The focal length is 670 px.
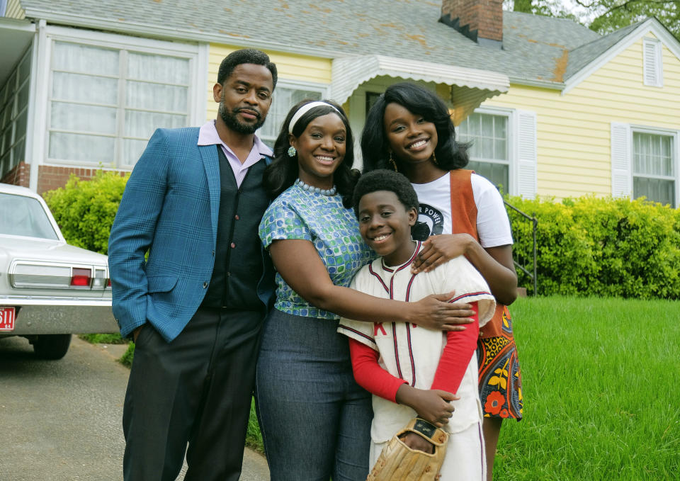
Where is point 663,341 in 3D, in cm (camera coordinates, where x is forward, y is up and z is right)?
(576, -87, 277)

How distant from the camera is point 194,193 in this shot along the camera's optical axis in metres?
2.70

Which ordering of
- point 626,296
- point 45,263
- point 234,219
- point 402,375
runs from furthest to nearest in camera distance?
point 626,296, point 45,263, point 234,219, point 402,375

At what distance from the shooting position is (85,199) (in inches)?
365

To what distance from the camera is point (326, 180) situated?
2.73 m

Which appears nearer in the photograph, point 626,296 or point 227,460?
point 227,460

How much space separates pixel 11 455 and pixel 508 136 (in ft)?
37.1

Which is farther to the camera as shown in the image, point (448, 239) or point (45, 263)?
point (45, 263)

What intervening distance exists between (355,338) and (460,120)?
10.8 metres

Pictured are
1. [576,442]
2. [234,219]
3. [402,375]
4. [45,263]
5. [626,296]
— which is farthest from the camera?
[626,296]

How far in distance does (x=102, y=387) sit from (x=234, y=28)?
7902 mm

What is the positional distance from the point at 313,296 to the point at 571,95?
12.9 m

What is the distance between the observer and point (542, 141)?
13703mm

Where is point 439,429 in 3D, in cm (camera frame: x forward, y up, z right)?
(221, -62, 33)

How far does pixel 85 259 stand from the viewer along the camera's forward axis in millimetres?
6004

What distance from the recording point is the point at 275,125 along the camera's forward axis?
12172mm

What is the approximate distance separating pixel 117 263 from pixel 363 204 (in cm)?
100

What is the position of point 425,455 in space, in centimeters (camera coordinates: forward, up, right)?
(215, -69, 27)

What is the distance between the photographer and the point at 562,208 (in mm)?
10406

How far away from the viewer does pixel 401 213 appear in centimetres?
243

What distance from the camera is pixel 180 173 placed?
2.70 m

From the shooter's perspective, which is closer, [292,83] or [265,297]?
[265,297]

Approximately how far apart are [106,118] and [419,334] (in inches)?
400
